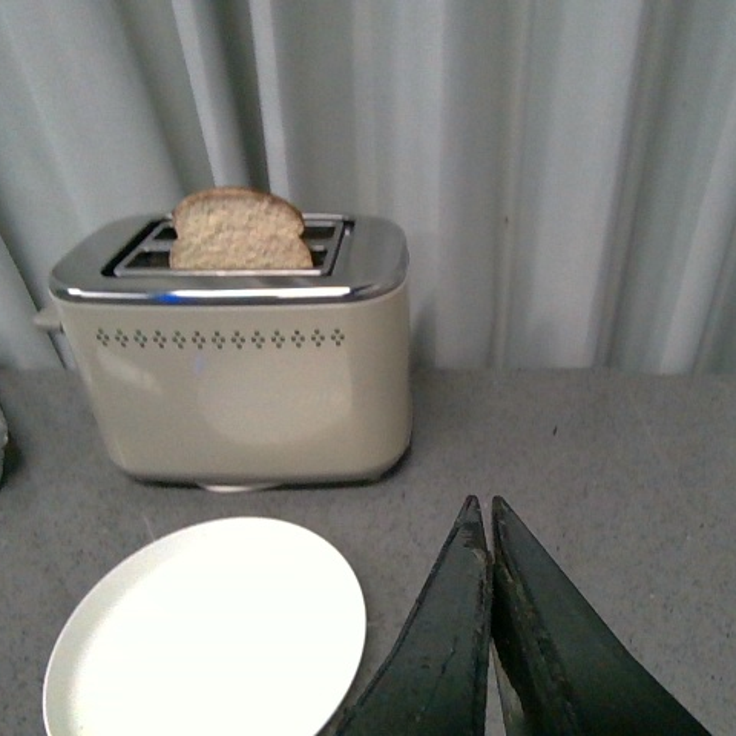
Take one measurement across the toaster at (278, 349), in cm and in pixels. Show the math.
Actual span ≈ 23.7 cm
Edge pixels: (74, 356), (409, 346)
Span in the image = √((409 - 74)² + (356 - 346)²) = 335 px
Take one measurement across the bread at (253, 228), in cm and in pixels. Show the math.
Actual span ≈ 9.0 cm
Edge pixels: (175, 228), (302, 228)
Span in the image = 302 - 175 = 127 px
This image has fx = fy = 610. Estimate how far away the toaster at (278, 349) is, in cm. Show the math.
Depth = focal length × actual span / span in the image = 610 × 23.7 / 335 = 43.2 cm
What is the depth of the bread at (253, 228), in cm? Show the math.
Depth = focal length × actual span / span in the image = 610 × 9.0 / 127 = 43.2 cm
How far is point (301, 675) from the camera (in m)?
0.362
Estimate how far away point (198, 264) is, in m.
0.441
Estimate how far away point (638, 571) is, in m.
0.428
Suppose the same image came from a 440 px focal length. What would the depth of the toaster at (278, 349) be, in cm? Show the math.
Depth = focal length × actual span / span in the image = 440 × 23.7 / 335 = 31.1 cm
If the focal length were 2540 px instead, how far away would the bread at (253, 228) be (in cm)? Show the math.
Depth = focal length × actual span / span in the image = 2540 × 9.0 / 127 = 180.0 cm
